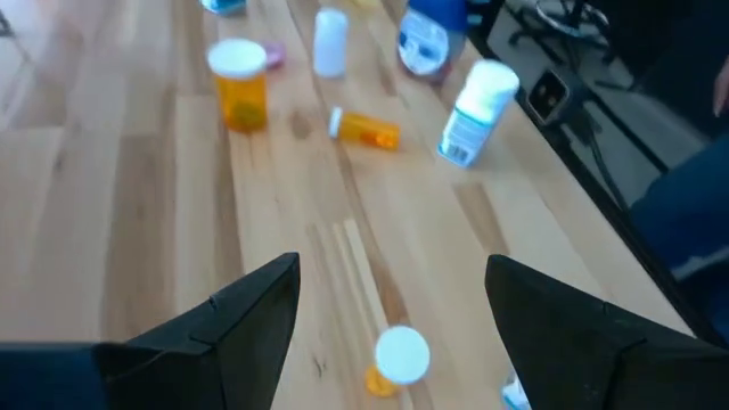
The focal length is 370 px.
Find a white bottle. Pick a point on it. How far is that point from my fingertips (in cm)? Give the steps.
Where the fingertips would meet: pixel (401, 272), depth ≈ 11.0 cm
White bottle: pixel (486, 95), depth ≈ 28.8 cm
Forward = object depth − fingertip depth = 28.8 − 11.0 = 17.8 cm
Right of the fingertips ≈ 8.4 cm
Down from the fingertips ≈ -10.8 cm
Straight-line distance = √(forward² + right² + down²) = √(17.8² + 8.4² + (-10.8)²) = 22.5 cm
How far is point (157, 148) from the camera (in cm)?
31.3
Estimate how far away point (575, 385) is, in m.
0.069
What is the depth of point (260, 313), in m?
0.075
